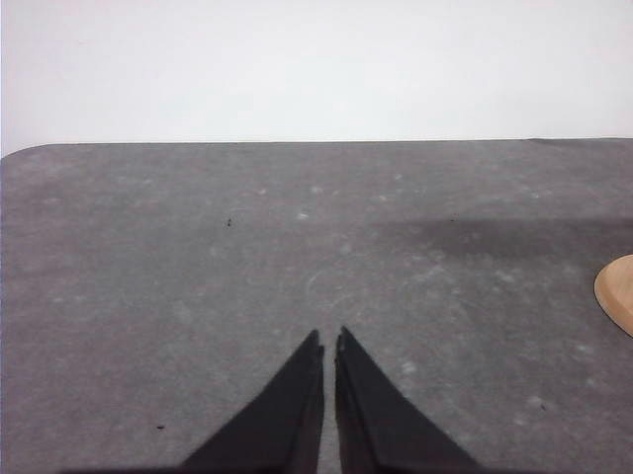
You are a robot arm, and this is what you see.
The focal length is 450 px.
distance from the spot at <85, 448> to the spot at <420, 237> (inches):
12.7
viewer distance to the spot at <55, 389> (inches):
10.9
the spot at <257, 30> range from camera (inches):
25.6
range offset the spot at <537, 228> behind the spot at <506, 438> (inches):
8.7
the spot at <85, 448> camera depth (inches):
9.4
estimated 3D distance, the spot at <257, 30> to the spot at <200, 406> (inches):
21.8
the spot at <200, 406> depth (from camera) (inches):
10.4
